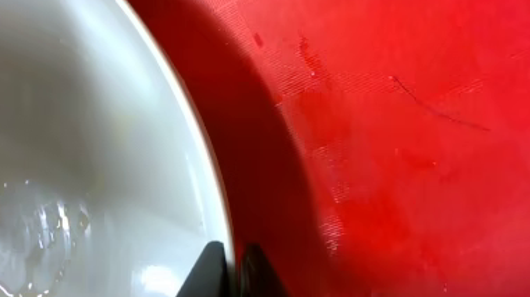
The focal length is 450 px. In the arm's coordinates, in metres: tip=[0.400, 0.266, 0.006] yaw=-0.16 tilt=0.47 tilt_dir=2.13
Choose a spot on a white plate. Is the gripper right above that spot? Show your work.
White plate: at (57, 118)
Spot straight below the gripper: (248, 241)
Error right in the image ~ -0.051 m
Error up in the image ~ 0.027 m
Image right, in the arm's axes = (cos(yaw), sin(yaw)) = (cos(-0.16), sin(-0.16)) = (0.987, -0.159)
Image up, in the arm's axes = (-sin(yaw), cos(yaw)) = (0.159, 0.987)
Move = error right * image right + error up * image up = -0.051 * (0.987, -0.159) + 0.027 * (0.159, 0.987) = (-0.046, 0.035) m
New position = tip + move = (0.400, 0.266) + (-0.046, 0.035) = (0.354, 0.301) m
Distance to move = sqrt((-0.046)**2 + 0.035**2) = 0.058 m
Lined up (within 0.02 m)? 0.058 >= 0.02, so no
